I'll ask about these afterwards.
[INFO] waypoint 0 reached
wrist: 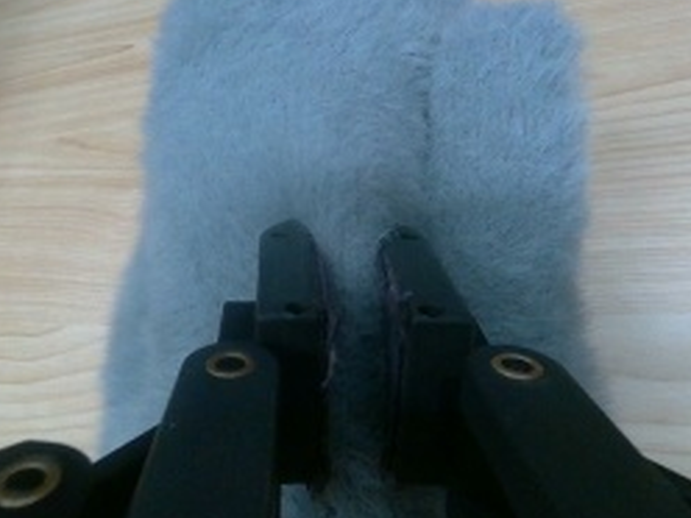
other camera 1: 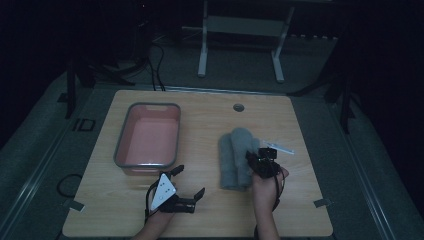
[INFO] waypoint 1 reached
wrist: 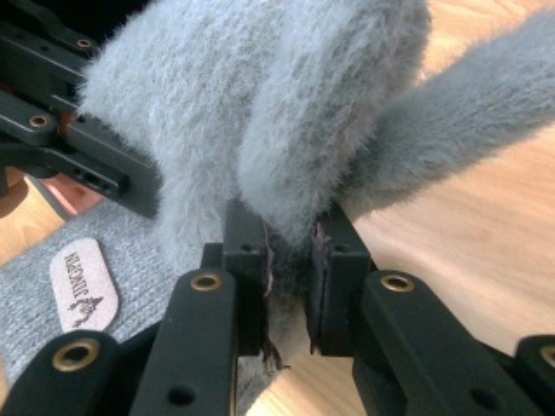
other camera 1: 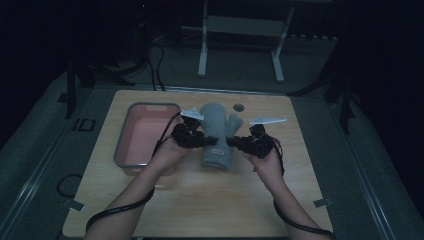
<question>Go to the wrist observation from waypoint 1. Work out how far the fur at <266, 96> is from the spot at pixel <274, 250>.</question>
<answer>1.4 inches</answer>
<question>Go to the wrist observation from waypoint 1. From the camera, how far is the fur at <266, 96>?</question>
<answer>3.2 inches</answer>
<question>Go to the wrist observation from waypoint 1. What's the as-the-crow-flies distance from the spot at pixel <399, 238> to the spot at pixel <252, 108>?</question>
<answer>8.2 inches</answer>
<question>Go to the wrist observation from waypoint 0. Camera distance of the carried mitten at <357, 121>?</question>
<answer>4.0 inches</answer>
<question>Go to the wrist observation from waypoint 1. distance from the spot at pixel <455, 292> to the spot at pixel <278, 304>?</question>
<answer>7.2 inches</answer>
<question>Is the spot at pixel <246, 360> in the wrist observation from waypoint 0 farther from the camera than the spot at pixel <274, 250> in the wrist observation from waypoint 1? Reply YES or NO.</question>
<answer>NO</answer>
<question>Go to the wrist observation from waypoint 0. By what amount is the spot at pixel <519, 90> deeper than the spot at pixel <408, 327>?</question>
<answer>1.7 inches</answer>
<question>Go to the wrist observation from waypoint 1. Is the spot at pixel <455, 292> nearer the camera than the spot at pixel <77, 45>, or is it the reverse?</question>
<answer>the spot at pixel <77, 45></answer>
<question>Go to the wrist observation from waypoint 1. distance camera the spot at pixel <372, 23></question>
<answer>2.9 inches</answer>
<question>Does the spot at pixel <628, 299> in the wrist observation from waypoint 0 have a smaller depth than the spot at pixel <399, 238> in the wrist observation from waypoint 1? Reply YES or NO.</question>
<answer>YES</answer>
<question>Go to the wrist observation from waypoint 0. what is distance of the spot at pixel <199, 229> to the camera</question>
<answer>4.2 inches</answer>
